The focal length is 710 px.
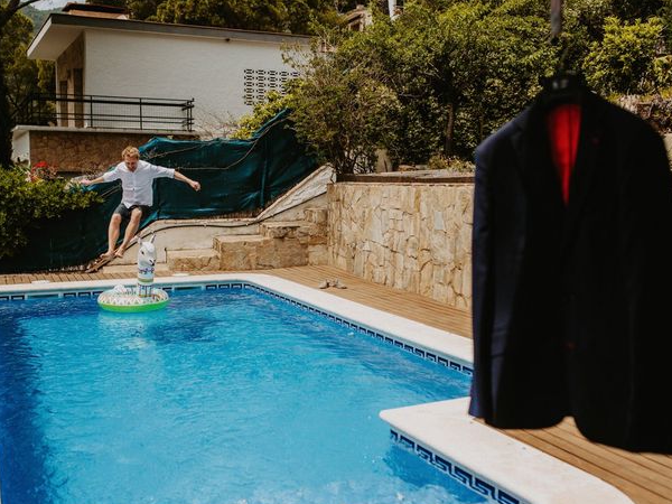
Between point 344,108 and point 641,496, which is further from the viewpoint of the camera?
point 344,108

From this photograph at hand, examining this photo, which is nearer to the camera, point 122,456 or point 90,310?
point 122,456

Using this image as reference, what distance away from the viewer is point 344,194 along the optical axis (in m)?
12.9

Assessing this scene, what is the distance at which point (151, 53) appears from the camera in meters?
21.2

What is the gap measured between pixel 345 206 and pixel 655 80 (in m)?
7.77

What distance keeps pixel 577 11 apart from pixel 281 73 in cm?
945

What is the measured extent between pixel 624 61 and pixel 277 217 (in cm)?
828

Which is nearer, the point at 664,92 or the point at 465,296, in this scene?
the point at 465,296

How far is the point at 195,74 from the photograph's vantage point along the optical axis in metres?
21.9

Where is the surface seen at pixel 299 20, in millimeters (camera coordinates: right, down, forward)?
(-2041, -12975, 39544)

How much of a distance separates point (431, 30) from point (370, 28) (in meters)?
1.71

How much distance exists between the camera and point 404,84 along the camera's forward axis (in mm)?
15001

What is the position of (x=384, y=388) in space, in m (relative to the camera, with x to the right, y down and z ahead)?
(0.49, 1.38, 7.17)

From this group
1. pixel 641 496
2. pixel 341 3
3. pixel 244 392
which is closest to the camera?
pixel 641 496

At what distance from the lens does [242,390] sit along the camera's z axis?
724 cm

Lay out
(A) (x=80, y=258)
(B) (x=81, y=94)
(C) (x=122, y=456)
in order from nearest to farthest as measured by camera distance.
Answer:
(C) (x=122, y=456) → (A) (x=80, y=258) → (B) (x=81, y=94)

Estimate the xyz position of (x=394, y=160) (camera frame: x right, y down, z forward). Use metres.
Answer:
(1.26, -1.96, 15.14)

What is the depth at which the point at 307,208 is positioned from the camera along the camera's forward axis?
45.8ft

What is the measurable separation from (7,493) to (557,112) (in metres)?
4.45

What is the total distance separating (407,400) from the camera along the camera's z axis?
6857 mm

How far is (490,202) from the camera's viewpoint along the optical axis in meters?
2.42

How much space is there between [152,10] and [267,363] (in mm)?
37349

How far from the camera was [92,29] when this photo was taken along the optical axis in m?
20.1
